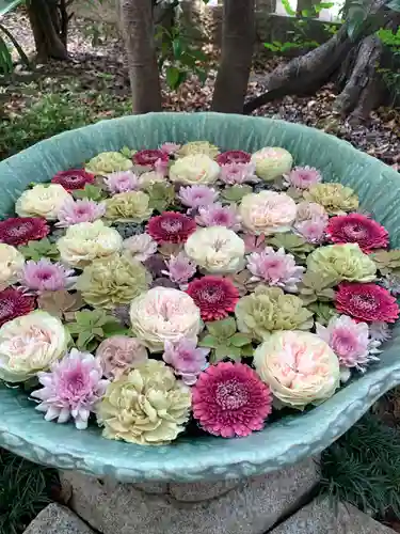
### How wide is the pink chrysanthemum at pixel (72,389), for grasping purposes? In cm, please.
I'd say 8 centimetres.

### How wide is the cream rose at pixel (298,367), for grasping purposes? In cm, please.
I'd say 9 centimetres.

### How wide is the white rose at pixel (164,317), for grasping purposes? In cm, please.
I'd say 8 centimetres.

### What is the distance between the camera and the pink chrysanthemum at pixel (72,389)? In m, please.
Looks like 0.96 metres.

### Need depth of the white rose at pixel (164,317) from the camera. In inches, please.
It's roughly 40 inches from the lens.

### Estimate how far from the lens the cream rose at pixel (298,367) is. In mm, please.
Estimated at 969 millimetres.

